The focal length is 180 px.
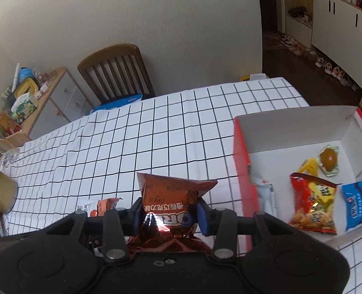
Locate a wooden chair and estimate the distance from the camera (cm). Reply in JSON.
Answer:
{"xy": [115, 69], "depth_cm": 103.3}

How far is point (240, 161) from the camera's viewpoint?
0.888ft

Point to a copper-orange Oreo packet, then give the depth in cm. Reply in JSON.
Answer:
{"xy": [172, 192], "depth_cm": 12.5}

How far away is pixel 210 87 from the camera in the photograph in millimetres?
493

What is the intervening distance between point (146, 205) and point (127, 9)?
41.48 inches

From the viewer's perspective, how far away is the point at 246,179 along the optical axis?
0.232 meters

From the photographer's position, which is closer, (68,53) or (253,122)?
(253,122)

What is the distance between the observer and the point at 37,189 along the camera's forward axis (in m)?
0.422

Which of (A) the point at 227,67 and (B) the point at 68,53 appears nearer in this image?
(B) the point at 68,53

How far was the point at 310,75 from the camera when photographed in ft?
5.066

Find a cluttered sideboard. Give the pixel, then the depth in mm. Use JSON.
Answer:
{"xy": [27, 99], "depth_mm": 663}

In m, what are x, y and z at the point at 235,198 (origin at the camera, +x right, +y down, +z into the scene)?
(0.096, 0.088, 0.305)

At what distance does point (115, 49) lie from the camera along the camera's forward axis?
882 millimetres

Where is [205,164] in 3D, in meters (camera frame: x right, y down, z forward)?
(0.047, 0.033, 0.358)

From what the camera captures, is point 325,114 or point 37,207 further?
point 37,207

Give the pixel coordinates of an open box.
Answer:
(240, 151)

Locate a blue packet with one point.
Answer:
[354,205]

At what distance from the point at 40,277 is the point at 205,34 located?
1.174m

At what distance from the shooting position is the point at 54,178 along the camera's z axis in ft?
1.396

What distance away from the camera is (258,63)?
44.20 inches

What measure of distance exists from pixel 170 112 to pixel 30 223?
0.509m

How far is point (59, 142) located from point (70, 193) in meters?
0.225

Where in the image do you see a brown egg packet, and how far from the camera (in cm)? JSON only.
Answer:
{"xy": [328, 158], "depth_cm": 26.7}
